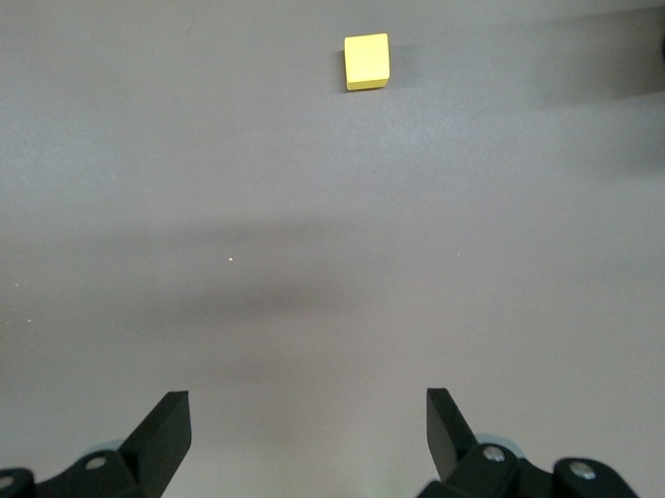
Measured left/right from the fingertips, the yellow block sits 49 mm to the right.
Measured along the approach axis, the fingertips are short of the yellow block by 322 mm.
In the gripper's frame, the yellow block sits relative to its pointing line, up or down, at 250 mm up.
